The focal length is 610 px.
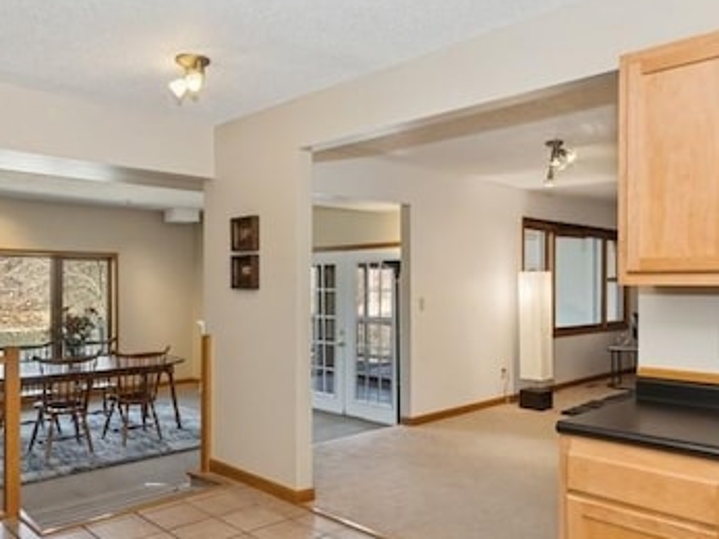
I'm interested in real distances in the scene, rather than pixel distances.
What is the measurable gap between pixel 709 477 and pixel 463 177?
5.06 m

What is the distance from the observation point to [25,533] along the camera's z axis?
10.4 ft

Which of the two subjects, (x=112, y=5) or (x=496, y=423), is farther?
(x=496, y=423)

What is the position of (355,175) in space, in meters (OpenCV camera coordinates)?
(-0.06, -0.81, 5.40)

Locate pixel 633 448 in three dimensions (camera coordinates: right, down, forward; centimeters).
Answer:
(80, 53, 184)

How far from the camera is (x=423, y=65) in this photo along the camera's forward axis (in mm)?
3175

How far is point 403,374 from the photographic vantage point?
603 cm

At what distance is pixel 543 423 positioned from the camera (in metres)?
6.13

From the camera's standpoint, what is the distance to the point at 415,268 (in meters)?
6.02

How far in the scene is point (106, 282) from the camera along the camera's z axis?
8.03 metres

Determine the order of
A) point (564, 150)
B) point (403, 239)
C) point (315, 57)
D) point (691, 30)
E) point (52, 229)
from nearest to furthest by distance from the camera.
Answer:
point (691, 30)
point (315, 57)
point (564, 150)
point (403, 239)
point (52, 229)

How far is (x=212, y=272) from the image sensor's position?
4.46 metres

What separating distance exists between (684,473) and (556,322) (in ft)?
20.4

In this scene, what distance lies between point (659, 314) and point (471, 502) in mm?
2008

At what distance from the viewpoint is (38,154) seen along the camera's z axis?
11.6ft

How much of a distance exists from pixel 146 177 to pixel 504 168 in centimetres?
351

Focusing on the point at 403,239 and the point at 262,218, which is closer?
the point at 262,218

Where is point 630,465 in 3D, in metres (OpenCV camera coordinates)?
(0.79, 0.58, 1.83)

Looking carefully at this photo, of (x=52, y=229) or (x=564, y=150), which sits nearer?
(x=564, y=150)

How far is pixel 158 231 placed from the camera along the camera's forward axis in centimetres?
853

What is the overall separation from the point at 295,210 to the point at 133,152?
3.82ft

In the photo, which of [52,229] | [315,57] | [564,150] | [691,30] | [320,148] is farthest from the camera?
[52,229]

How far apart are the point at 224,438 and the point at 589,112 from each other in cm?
333
